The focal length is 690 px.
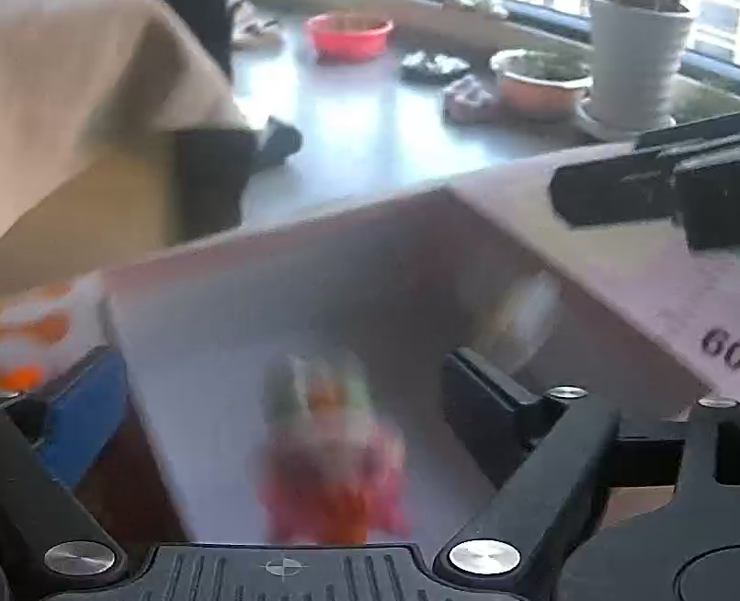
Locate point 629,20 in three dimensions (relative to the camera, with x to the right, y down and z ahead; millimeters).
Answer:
(715, -713, 1638)

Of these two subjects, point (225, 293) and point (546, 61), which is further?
point (546, 61)

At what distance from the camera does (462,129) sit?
6.515ft

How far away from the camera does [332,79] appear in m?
2.344

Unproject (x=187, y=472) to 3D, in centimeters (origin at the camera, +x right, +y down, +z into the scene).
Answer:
(-7.7, 7.6, 28.5)

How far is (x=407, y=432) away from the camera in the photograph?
0.313 meters

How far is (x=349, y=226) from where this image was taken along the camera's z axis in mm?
359

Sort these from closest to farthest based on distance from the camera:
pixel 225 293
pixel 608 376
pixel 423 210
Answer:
pixel 608 376, pixel 225 293, pixel 423 210

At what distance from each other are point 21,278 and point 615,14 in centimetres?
164.1

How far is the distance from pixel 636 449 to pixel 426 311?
29.5 centimetres

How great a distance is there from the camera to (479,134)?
6.398ft

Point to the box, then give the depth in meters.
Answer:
(353, 257), 0.369 meters

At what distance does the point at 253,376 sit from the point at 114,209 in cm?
37.1

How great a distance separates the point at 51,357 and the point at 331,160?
1527mm

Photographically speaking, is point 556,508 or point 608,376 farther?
point 608,376

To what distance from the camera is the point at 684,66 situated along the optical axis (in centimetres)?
185.2

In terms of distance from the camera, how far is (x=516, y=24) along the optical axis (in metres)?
2.330

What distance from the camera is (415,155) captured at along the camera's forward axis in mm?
1829
